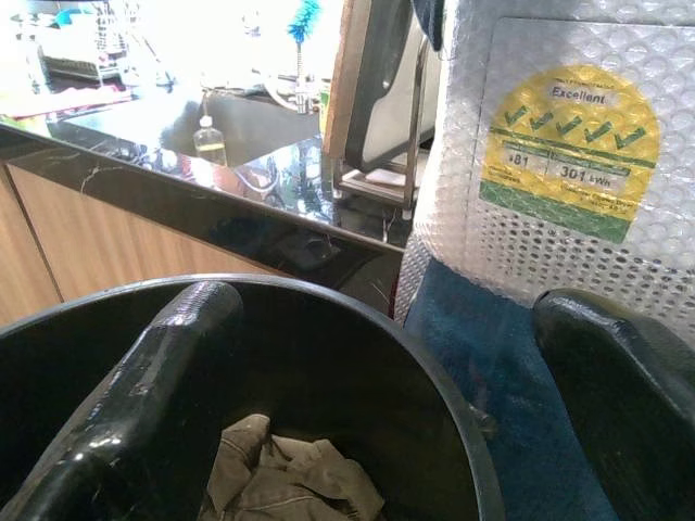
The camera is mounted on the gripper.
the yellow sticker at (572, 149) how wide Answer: I'd say 0.081 m.
